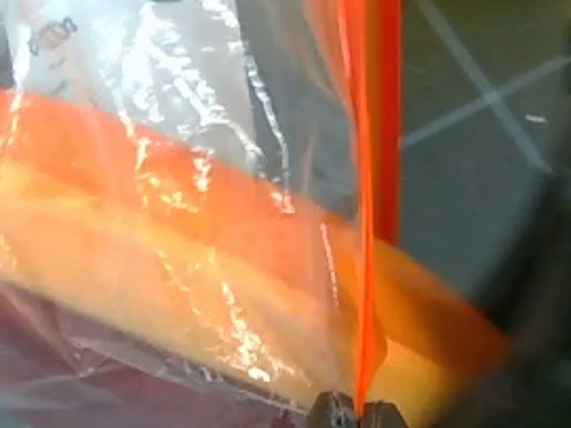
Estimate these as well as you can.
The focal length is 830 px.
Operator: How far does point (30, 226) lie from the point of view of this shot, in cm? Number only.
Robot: 11.8
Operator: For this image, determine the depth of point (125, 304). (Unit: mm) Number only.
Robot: 115
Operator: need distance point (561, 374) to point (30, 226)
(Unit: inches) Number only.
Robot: 3.1
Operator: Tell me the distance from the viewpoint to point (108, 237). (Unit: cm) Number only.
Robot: 11.7
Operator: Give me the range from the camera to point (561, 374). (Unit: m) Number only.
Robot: 0.116
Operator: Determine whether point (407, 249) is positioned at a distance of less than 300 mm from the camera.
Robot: Nope.
